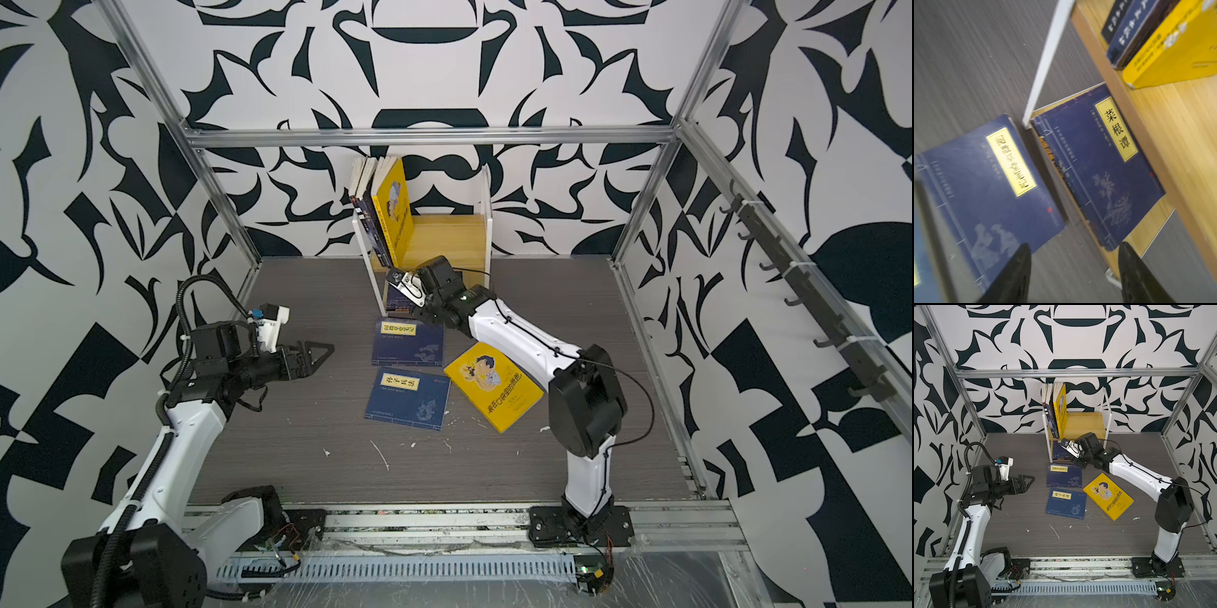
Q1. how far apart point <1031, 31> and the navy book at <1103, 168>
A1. 304 millimetres

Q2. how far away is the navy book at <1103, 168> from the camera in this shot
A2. 234 millimetres

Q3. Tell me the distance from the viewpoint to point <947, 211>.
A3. 225 millimetres

